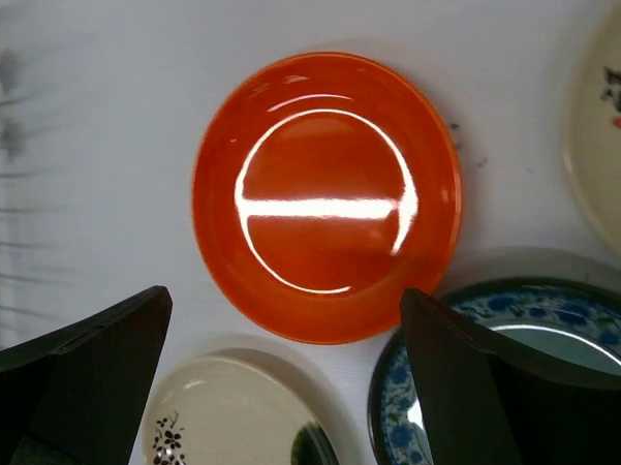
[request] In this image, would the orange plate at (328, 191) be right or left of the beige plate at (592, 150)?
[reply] left
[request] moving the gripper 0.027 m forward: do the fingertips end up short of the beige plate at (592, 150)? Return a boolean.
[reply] true
